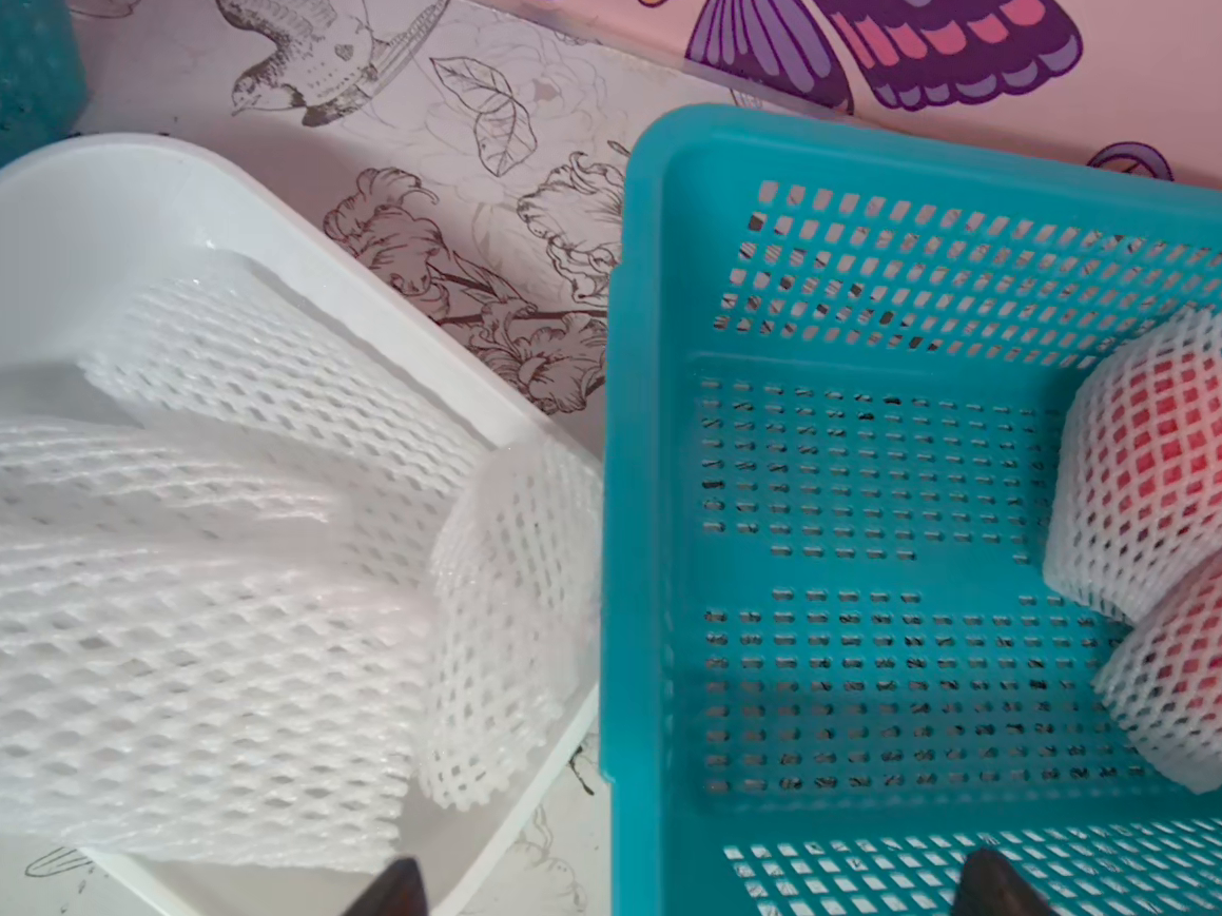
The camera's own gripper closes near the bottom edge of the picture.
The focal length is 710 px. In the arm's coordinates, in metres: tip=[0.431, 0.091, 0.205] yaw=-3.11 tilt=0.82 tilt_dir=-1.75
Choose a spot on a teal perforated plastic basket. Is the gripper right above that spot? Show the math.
Teal perforated plastic basket: pixel (875, 296)
Where the gripper would land: (619, 833)
Offset right in the image: about 0.110 m
Offset up in the image: about 0.195 m
Image right, in the arm's axes = (cos(yaw), sin(yaw)) = (cos(-3.11), sin(-3.11)) = (-1.000, -0.032)
Image up, in the arm's axes = (-sin(yaw), cos(yaw)) = (0.032, -1.000)
Move = offset right * image right + offset up * image up = 0.110 * (-1.000, -0.032) + 0.195 * (0.032, -1.000) = (-0.104, -0.199) m
New position = tip + move = (0.431, 0.091) + (-0.104, -0.199) = (0.327, -0.108) m
Distance to move = sqrt((-0.104)^2 + (-0.199)^2) = 0.225 m
Lined up (within 0.02 m)? 0.225 >= 0.02, so no
